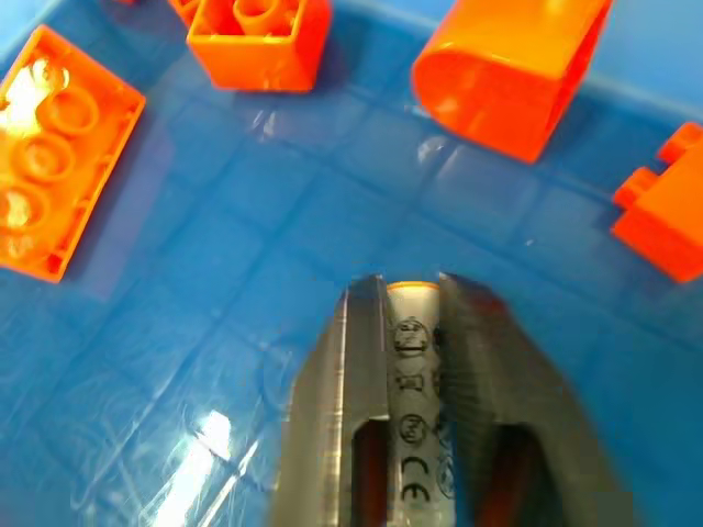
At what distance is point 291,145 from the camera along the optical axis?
13.0 centimetres

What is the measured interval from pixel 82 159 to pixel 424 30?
113 millimetres

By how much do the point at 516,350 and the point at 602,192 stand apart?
6.2 cm

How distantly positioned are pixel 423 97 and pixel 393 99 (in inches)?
0.64

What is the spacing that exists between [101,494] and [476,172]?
127 mm

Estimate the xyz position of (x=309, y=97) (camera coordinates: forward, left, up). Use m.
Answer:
(0.135, 0.012, 0.052)

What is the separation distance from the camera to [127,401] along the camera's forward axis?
0.376ft

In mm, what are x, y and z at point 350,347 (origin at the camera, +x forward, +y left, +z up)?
(72, -1, -14)

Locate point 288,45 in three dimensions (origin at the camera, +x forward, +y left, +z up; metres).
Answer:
(0.117, 0.016, 0.059)

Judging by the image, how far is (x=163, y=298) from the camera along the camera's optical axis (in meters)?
0.12

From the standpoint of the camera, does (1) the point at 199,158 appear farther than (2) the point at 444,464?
Yes

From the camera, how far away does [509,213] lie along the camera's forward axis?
0.11 metres

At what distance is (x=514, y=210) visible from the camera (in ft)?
0.36

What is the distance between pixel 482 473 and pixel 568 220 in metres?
0.07

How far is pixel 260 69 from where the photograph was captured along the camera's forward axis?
0.423 feet

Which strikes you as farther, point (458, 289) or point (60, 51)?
point (60, 51)

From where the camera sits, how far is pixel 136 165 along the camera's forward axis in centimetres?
14.0

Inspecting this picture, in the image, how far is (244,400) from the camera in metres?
0.11

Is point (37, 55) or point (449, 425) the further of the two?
point (37, 55)

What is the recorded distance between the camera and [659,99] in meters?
0.11

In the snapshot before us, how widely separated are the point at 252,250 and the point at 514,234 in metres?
0.07
